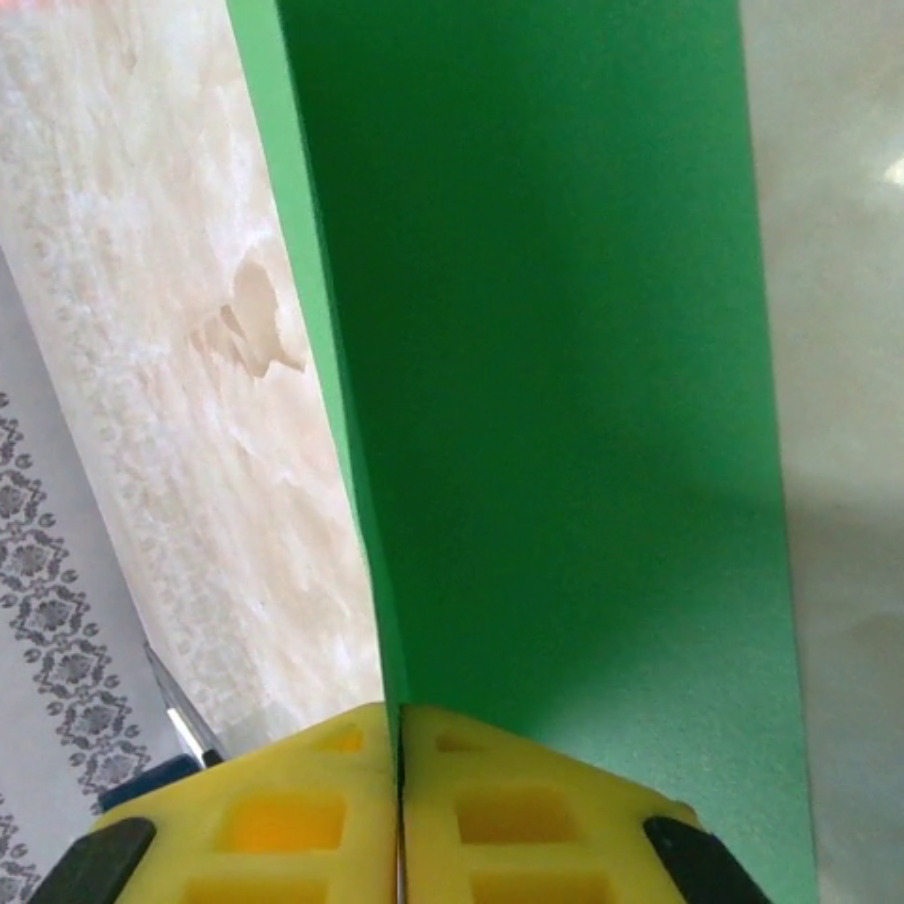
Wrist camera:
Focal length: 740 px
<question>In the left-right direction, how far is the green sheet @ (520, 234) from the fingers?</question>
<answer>1.4 cm right</answer>
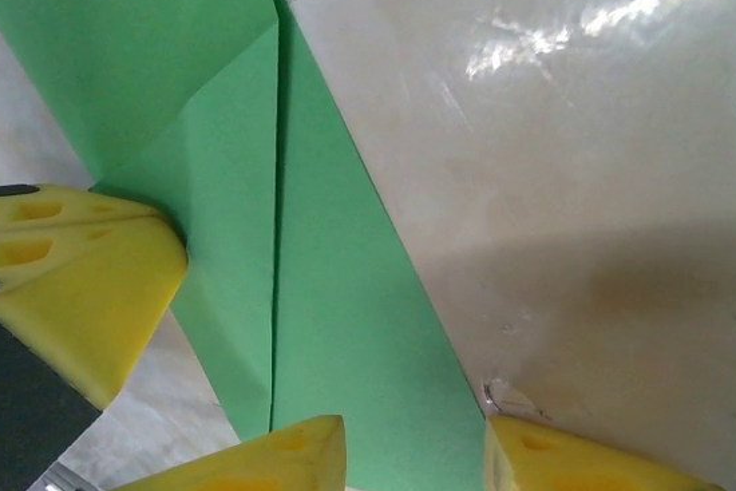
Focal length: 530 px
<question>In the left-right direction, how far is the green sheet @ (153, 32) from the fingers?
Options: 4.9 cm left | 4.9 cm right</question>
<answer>4.9 cm left</answer>
